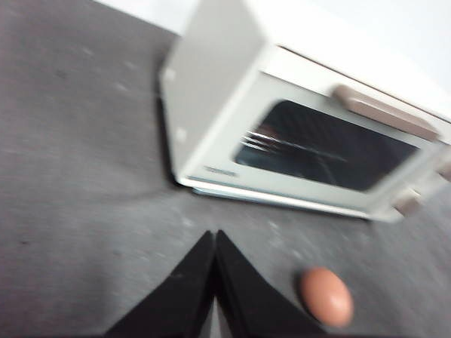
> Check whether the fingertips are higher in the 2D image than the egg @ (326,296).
yes
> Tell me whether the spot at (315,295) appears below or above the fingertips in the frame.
below
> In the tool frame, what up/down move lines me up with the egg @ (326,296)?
down by 18.2 cm
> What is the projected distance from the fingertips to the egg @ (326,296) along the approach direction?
roughly 17.0 cm
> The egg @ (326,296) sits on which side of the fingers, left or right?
right
